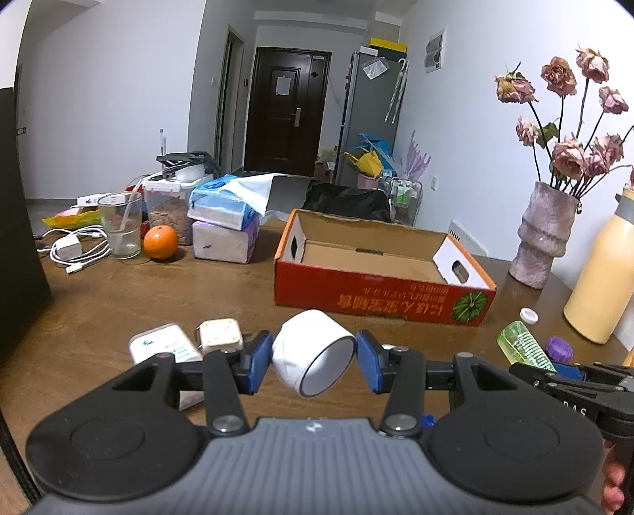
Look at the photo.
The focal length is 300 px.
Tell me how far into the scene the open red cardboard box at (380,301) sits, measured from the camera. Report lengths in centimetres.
39.4
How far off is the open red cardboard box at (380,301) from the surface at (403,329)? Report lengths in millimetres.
51
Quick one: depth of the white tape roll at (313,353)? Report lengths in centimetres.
13.1
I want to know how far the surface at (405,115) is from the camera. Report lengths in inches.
98.6
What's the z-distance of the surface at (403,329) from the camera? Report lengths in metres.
0.392
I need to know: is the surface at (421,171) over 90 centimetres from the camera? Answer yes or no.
yes
